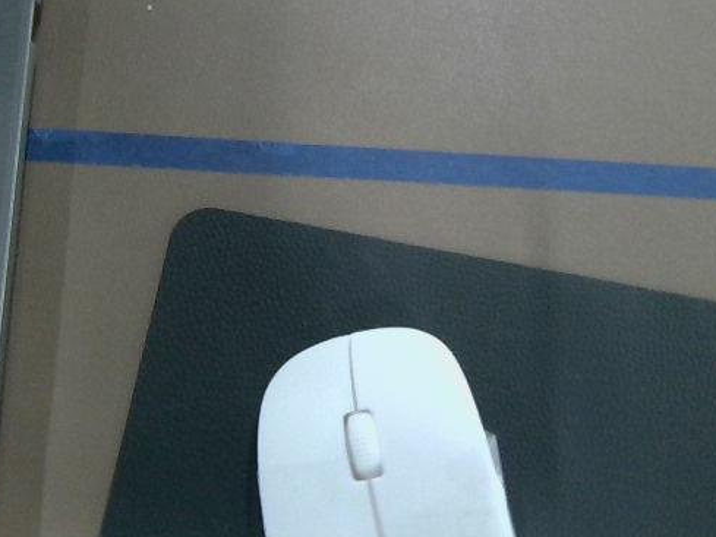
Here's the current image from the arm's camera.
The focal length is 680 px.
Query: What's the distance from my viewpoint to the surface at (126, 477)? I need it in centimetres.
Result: 18.3 centimetres
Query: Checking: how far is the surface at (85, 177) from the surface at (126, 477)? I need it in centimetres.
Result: 8.4 centimetres
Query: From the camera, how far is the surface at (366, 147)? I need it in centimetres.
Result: 20.0 centimetres
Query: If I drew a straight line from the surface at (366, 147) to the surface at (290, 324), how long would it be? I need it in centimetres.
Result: 5.6 centimetres
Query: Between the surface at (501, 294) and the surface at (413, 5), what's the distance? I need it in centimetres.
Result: 9.3 centimetres
